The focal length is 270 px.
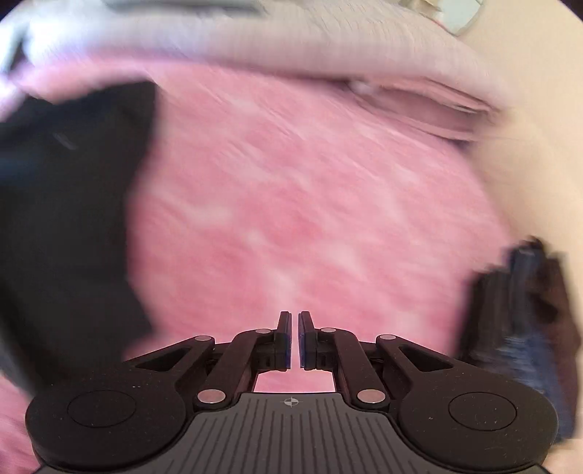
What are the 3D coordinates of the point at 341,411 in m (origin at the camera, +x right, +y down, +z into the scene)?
(0.011, 0.037, 0.054)

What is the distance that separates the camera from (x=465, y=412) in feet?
0.15

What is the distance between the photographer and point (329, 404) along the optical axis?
5.6cm

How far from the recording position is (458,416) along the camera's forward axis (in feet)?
0.15

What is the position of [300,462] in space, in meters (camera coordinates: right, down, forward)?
(0.001, 0.040, 0.040)

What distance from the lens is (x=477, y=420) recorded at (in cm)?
4.2

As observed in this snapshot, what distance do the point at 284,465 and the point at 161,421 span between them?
29 mm

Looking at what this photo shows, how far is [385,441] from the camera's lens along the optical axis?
44mm

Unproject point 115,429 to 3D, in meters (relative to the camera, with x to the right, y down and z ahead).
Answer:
(-0.039, 0.039, 0.040)

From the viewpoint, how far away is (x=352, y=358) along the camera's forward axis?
0.07 metres

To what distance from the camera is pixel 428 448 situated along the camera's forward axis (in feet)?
0.13

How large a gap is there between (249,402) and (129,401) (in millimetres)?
31

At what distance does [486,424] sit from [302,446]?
0.04m

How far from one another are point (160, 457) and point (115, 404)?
21 mm

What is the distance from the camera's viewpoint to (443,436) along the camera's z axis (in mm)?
41

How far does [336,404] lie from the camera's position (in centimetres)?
5.6

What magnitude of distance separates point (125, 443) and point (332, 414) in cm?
4.6
